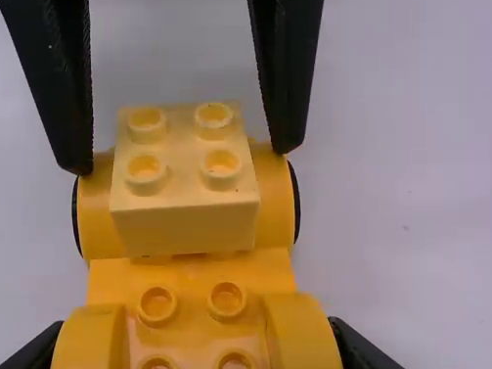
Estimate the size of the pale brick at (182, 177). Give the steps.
Physical size ≈ 4.0 cm
Edges: (179, 104), (187, 254)
Apparent size = √((187 − 179)² + (254 − 104)²) = 150 px
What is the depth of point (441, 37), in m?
0.186
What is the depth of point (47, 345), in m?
0.078
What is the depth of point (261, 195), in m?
0.099
